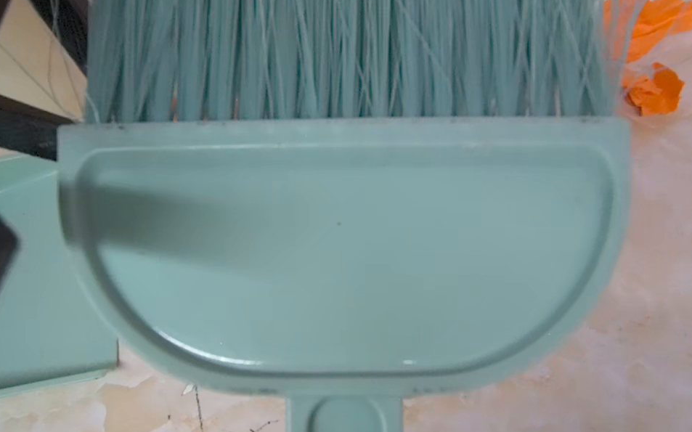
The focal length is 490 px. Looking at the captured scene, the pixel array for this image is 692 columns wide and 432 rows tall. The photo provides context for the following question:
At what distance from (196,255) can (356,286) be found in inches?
1.33

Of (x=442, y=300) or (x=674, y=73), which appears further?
(x=674, y=73)

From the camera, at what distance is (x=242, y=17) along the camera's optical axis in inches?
4.39

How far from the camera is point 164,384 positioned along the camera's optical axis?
0.817 feet

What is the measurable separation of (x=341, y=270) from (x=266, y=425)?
16.2 centimetres

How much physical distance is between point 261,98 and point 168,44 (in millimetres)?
25

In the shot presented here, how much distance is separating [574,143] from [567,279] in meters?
0.03

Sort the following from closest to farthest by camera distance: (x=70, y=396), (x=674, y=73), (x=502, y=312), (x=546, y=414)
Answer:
(x=502, y=312) → (x=546, y=414) → (x=70, y=396) → (x=674, y=73)

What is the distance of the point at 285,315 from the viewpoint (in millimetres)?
99

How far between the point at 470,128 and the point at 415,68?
0.056 feet

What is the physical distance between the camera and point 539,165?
0.10m

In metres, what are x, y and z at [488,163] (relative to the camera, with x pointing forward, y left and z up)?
(0.104, -0.030, 0.010)

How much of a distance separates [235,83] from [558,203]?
0.07 m

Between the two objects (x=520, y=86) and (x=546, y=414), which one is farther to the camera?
(x=546, y=414)

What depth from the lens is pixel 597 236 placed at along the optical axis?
102mm

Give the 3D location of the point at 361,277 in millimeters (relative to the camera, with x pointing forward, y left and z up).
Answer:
(100, -3, -12)

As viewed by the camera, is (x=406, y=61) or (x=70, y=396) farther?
(x=70, y=396)

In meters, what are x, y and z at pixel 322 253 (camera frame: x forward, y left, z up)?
(0.101, 0.005, -0.007)

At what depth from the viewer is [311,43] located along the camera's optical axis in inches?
4.30

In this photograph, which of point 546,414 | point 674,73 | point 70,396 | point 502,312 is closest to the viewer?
point 502,312

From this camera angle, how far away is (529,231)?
4.01 inches

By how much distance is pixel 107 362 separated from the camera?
25.8 centimetres

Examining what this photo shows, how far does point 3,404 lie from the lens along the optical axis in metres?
0.26
